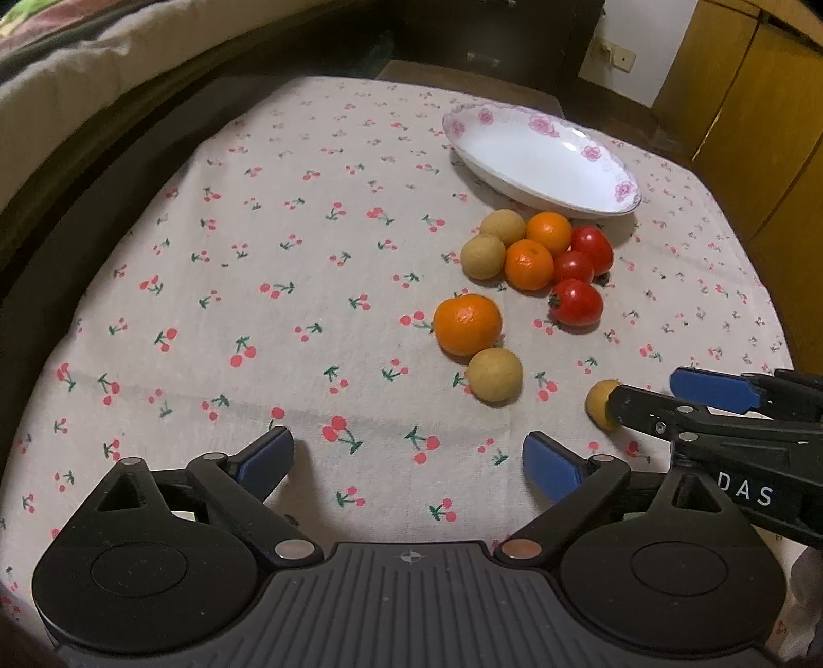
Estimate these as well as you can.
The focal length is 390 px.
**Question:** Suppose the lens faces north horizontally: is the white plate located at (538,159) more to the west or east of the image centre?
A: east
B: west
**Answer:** A

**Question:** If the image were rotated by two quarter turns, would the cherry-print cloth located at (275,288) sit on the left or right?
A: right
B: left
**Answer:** A

